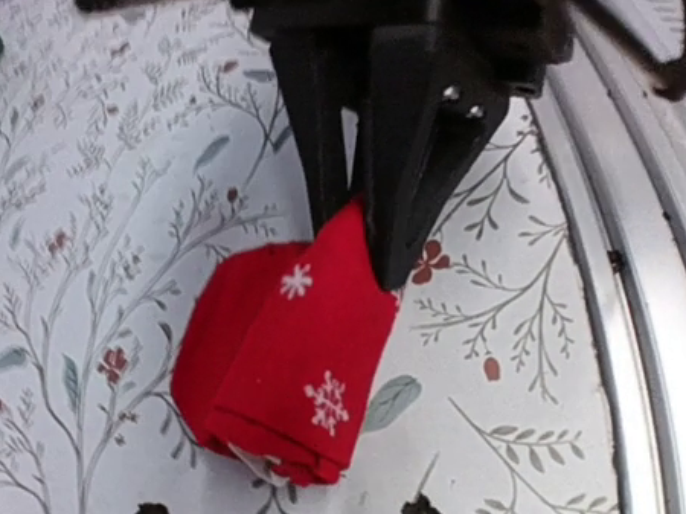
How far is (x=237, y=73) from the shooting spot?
0.936ft

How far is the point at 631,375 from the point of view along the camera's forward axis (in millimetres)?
154

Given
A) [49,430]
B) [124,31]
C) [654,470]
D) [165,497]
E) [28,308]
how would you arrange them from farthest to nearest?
[124,31] > [28,308] > [49,430] > [165,497] > [654,470]

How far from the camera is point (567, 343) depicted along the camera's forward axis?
0.166 m

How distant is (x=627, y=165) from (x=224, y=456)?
0.649 feet

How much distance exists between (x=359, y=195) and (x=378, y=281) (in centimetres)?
2.7

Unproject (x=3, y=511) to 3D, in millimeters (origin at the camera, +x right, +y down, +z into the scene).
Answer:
(-138, 107, 164)

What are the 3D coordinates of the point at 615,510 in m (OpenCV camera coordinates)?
(0.086, 0.076, 0.133)

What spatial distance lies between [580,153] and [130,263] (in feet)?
0.680

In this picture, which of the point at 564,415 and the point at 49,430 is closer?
the point at 564,415

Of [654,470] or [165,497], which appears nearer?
[654,470]

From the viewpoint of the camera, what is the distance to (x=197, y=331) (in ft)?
0.546

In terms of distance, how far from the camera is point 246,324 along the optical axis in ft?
0.525

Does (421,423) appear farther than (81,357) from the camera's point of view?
No

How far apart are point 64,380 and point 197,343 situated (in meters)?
0.081

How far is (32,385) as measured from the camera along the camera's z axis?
19.7 cm

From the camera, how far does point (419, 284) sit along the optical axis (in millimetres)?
189

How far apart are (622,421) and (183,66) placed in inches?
11.91

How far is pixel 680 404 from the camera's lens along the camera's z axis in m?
0.144

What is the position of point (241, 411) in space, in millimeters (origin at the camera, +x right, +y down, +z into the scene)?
(-25, 38, 123)

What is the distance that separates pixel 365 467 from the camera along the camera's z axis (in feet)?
0.513

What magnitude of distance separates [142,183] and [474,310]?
17.4 centimetres

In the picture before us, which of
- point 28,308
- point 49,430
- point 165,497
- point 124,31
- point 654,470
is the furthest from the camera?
point 124,31
